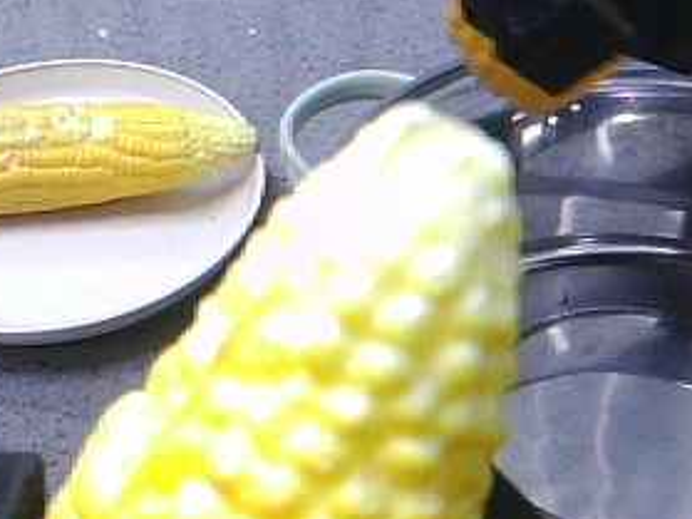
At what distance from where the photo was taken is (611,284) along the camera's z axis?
47.8 cm

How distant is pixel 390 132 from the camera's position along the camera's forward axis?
99 mm

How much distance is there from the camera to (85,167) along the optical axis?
1.777 ft

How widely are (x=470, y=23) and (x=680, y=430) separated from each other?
0.225 meters

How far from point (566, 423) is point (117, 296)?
194 mm

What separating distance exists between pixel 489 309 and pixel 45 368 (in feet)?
1.417

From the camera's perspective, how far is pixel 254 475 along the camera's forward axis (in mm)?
85

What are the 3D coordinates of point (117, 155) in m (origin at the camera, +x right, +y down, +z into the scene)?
(-0.102, -0.047, 0.542)

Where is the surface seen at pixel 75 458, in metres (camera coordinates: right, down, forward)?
(-0.104, 0.076, 0.467)

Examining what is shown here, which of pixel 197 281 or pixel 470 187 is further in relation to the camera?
pixel 197 281

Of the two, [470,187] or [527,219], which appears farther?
[527,219]

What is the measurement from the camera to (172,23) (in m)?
0.706

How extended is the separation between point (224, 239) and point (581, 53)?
0.292 m

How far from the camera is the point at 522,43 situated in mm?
277

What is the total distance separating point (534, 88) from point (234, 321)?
21.0 cm

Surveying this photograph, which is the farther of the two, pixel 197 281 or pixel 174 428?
pixel 197 281

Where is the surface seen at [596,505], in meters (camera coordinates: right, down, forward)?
(0.087, 0.086, 0.443)

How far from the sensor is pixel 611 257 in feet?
1.560

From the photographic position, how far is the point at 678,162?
0.461 m

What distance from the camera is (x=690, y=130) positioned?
0.455 m
